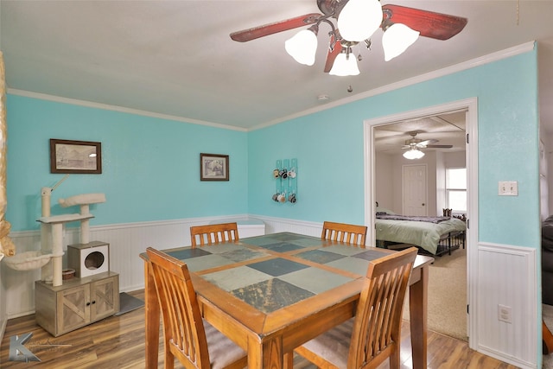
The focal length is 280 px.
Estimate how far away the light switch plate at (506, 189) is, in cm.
196.9
